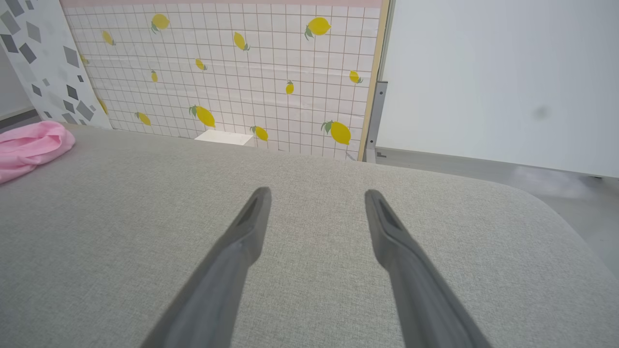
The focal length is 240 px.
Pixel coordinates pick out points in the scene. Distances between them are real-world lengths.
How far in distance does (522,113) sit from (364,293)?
1.037 m

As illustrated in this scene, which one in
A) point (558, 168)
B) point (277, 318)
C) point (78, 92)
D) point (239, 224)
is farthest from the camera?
point (78, 92)

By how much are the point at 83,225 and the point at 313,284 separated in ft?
0.950

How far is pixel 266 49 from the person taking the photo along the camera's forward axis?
824mm

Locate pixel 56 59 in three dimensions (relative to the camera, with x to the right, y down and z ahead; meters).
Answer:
(-1.172, -0.522, 1.033)

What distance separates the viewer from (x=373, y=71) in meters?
0.788

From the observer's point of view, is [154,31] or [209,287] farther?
[154,31]

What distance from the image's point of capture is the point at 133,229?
282 mm

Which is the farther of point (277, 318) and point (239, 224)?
point (277, 318)

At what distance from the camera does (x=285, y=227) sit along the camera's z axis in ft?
0.964

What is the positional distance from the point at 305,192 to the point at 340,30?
24.58 inches

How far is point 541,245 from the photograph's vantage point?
290 mm

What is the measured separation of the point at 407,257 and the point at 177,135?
125.2 centimetres

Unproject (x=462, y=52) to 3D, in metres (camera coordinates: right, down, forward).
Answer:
(0.523, -0.417, 0.819)

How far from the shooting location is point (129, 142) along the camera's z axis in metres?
0.485

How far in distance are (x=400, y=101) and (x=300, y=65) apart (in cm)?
42.3

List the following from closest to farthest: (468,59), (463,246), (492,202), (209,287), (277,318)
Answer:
(209,287)
(277,318)
(463,246)
(492,202)
(468,59)

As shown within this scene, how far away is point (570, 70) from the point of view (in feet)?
2.520

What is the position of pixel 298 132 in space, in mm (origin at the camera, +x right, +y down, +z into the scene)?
(-51, -165, 965)

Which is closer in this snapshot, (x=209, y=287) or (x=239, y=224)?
(x=209, y=287)

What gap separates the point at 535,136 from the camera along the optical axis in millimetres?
906

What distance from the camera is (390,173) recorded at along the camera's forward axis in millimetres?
416

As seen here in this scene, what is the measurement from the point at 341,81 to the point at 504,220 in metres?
0.647
